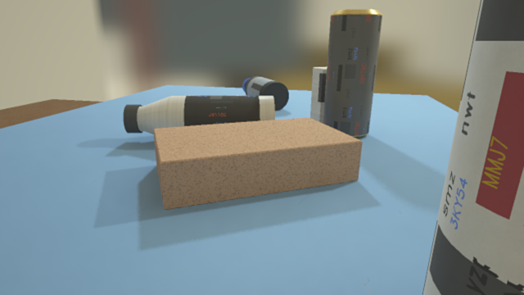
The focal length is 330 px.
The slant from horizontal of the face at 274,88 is 89°.
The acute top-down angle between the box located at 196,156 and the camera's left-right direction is 20°.
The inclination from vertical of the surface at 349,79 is 0°.
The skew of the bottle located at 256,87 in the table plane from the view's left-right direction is 70°.
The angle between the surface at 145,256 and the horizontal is 0°.
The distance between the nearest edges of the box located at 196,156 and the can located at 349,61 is 2 inches.
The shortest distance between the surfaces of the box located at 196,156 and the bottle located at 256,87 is 7 inches.
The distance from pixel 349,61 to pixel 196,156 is 8 inches.
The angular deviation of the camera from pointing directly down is 72°.
